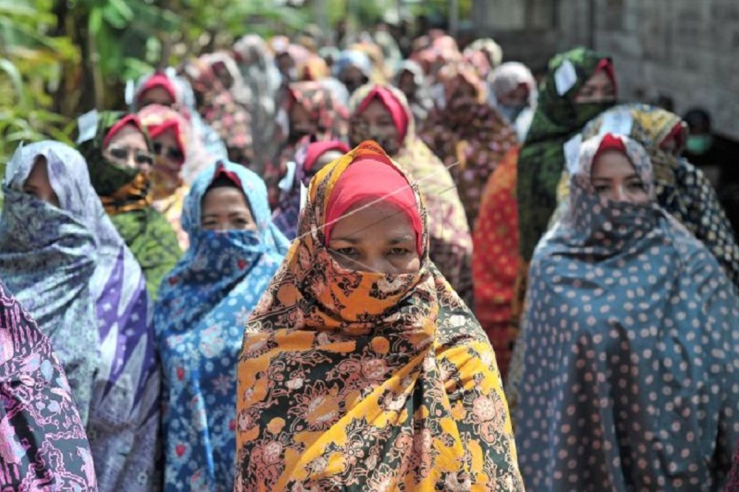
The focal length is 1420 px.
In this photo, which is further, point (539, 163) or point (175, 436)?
point (539, 163)

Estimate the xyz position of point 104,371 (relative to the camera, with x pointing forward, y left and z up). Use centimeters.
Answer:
(449, 84, -40)

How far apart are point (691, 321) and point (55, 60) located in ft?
23.4

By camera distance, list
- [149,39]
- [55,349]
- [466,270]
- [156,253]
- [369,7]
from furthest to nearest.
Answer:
1. [369,7]
2. [149,39]
3. [466,270]
4. [156,253]
5. [55,349]

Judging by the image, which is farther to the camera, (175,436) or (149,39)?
(149,39)

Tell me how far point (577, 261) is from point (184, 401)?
1441 mm

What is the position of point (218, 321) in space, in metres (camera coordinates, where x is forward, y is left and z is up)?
(4.50, 0.48, -0.24)

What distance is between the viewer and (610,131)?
5055 mm

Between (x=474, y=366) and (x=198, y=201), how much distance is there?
174 centimetres

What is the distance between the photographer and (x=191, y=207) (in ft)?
15.7

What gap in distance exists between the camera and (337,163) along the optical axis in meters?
3.37

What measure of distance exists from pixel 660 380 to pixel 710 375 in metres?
0.16

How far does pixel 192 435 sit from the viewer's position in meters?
4.42

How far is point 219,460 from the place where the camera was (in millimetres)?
4387

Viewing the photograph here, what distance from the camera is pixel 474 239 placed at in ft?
22.2

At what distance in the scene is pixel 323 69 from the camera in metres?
11.4

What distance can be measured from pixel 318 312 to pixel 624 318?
1684 mm

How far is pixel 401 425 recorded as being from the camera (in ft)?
10.4

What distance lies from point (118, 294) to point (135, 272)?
0.13 metres

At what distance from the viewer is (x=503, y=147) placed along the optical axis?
838 cm

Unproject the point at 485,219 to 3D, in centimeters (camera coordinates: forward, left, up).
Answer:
(675, -55, 12)

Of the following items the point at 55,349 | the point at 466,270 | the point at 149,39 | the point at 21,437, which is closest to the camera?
the point at 21,437
